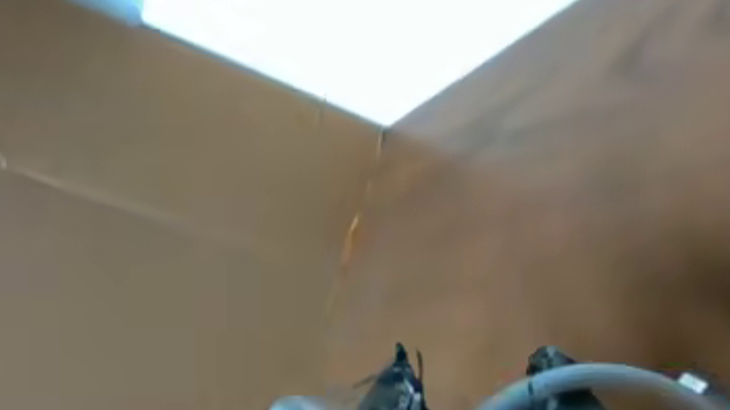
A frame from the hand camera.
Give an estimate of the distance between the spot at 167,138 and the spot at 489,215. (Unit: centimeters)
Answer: Around 44.8 cm.
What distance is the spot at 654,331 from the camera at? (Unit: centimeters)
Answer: Looks like 34.8 cm.
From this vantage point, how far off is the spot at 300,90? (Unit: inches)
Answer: About 36.0 in.
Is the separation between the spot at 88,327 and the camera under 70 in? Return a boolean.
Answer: True
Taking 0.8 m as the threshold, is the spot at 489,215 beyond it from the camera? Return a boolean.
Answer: False
